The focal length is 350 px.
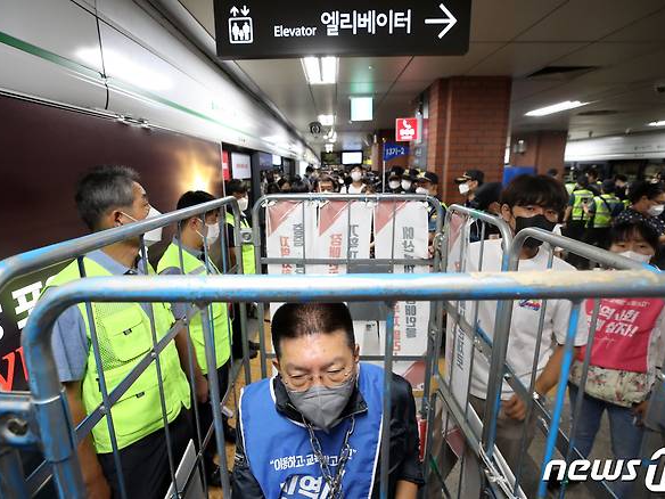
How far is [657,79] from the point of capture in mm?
6316

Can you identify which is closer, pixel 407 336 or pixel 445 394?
pixel 445 394

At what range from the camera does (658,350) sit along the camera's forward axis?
5.29ft

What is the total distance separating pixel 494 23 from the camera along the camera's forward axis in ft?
12.1

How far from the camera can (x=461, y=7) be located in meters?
2.40

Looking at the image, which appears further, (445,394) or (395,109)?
(395,109)

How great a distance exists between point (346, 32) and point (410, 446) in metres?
2.54

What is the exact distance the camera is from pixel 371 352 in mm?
2266

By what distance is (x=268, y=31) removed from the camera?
8.16ft

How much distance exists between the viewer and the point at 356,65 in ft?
17.1

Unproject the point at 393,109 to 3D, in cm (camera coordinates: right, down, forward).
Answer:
(168, -386, 974)

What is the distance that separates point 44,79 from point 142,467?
208cm

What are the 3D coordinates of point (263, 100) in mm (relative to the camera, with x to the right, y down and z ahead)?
(-1618, -3480, 8161)

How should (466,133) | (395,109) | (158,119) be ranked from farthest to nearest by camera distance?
(395,109), (466,133), (158,119)

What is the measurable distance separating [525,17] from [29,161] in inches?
172

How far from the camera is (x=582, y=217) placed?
6157 mm

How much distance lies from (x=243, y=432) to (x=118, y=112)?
263cm

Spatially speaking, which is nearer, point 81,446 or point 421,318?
point 81,446

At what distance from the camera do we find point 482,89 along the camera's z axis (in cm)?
594

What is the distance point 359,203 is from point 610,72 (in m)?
6.14

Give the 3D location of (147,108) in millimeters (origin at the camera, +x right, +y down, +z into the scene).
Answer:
(-1643, -1246, 3065)

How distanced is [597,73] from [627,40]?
67.3 inches

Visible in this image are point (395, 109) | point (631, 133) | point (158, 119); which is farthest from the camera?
point (631, 133)
